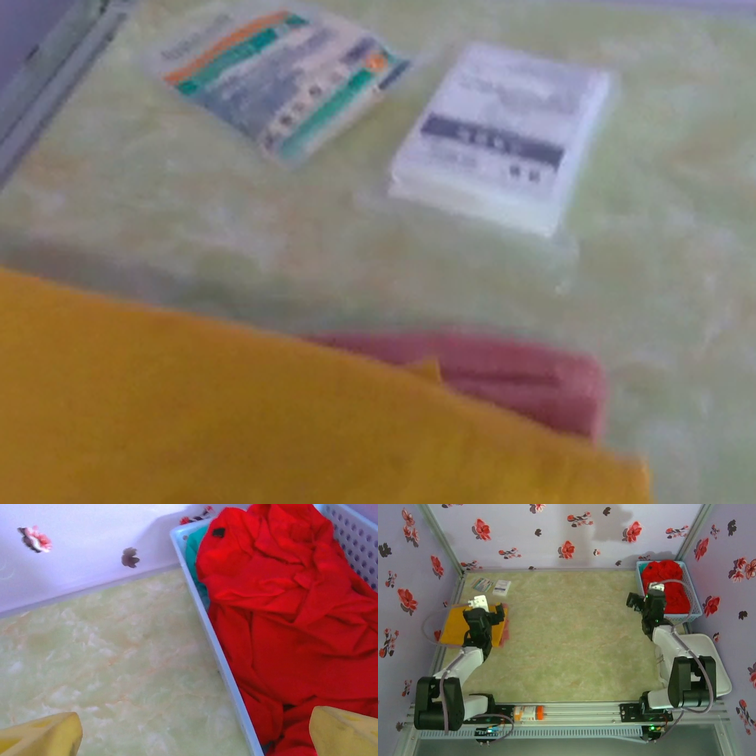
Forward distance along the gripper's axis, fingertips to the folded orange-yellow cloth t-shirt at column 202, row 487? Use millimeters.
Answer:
72 millimetres
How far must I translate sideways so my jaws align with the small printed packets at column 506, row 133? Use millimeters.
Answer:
right 57 millimetres
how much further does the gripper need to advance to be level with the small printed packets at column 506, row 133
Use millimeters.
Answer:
238 millimetres
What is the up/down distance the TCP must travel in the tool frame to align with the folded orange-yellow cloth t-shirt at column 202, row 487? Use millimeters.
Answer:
down 106 millimetres
